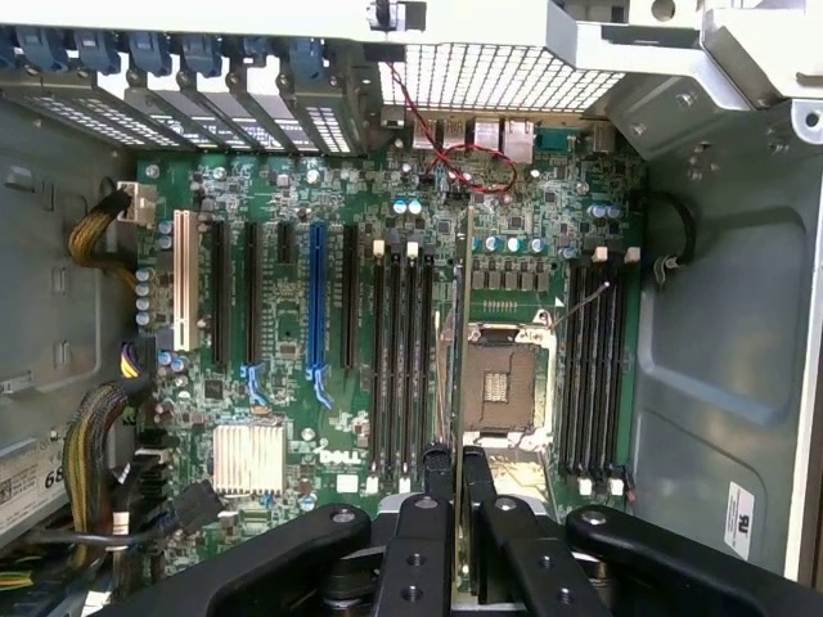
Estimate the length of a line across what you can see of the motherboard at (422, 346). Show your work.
Real span ≈ 30.7 cm
Edge pixels: (157, 363), (635, 333)
Span in the image = √((635 - 157)² + (363 - 333)²) = 479 px
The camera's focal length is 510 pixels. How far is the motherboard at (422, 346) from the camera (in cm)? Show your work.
Distance from the camera = focal length × real span / span in the image = 510 × 30.7 / 479 = 32.7 cm
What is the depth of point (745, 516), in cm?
22.1
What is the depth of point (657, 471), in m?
0.30
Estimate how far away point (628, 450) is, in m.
0.33
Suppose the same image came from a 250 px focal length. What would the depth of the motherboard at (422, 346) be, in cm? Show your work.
Distance from the camera = focal length × real span / span in the image = 250 × 30.7 / 479 = 16.0 cm
